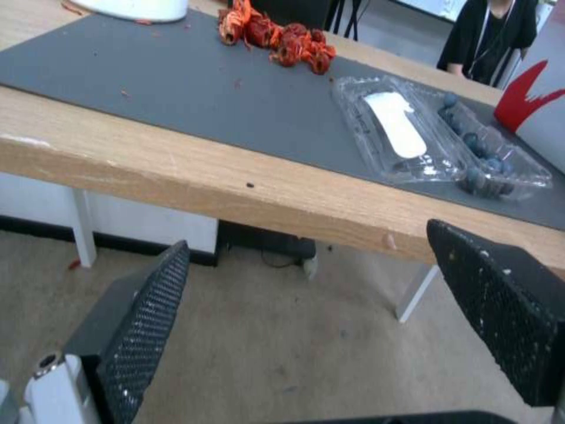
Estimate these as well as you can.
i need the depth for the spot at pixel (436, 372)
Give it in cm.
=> about 112.2 cm
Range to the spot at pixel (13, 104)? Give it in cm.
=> about 22.0 cm
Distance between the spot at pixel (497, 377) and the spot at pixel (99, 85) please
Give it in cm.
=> about 155.4 cm
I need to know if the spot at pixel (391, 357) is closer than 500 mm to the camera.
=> no
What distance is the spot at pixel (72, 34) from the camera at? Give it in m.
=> about 0.330 m
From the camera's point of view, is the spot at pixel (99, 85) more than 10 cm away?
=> yes
